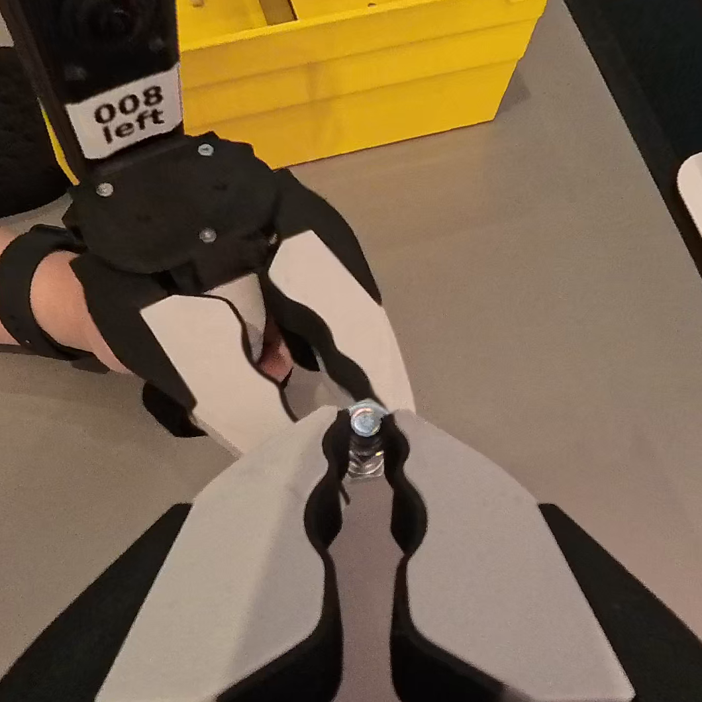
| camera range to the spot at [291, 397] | 12.7 inches |
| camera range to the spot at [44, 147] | 14.9 inches |
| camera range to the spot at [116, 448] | 12.1 inches |
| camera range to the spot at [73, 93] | 7.0 inches |
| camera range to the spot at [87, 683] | 2.4 inches |
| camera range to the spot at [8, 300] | 10.7 inches |
